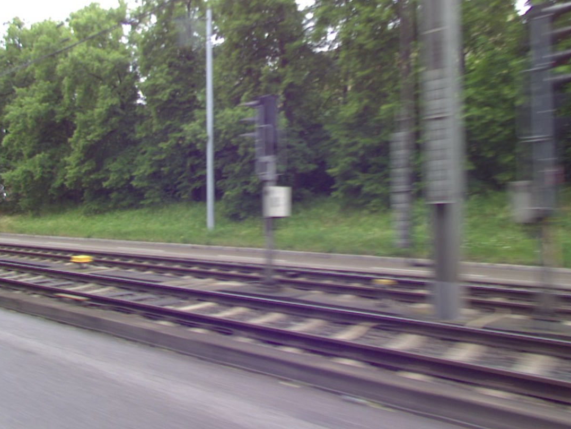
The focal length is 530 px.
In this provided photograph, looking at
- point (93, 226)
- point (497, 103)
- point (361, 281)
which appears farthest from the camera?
point (93, 226)

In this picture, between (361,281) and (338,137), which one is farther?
(338,137)

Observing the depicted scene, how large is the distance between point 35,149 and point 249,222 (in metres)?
23.1

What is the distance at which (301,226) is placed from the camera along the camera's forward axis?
77.7ft

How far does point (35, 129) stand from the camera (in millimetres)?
38735

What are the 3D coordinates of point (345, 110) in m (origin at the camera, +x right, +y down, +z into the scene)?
(2.91, -5.05, 26.61)

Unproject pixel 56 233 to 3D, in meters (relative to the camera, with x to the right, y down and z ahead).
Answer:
(-14.14, 1.19, 31.50)

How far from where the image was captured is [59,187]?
118 ft

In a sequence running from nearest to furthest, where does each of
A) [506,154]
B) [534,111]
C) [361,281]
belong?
[534,111]
[361,281]
[506,154]

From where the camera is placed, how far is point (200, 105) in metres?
30.1

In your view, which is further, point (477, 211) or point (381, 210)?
point (381, 210)

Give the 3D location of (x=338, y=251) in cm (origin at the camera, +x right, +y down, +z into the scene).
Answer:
(191, 135, 2007)

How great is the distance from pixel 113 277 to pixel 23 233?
87.5 ft

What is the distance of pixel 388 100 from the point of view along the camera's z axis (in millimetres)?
23202

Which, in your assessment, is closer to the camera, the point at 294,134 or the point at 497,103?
the point at 497,103

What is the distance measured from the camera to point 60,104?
135 ft

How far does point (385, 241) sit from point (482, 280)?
7224 mm

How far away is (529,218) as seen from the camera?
6591 millimetres

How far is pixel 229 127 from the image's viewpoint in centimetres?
2412

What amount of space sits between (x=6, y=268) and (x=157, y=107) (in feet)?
63.3

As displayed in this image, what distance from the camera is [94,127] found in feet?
107

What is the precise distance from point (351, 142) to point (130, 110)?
690 inches

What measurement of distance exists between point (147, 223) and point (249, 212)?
7035 millimetres
